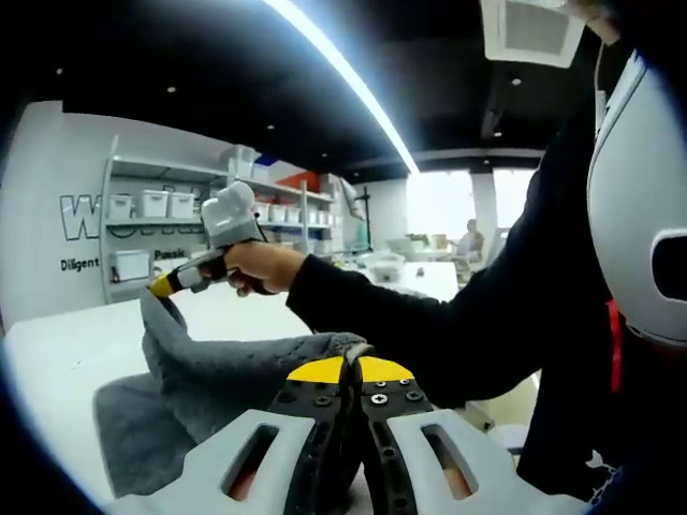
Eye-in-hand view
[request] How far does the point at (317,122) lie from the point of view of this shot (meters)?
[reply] roughly 3.06 metres
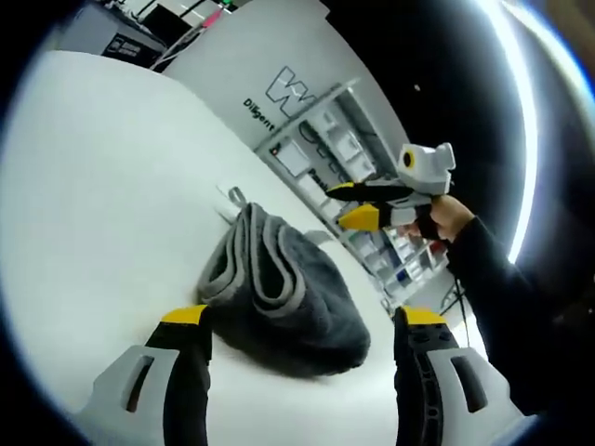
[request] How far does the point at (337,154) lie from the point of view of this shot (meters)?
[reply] roughly 2.02 metres
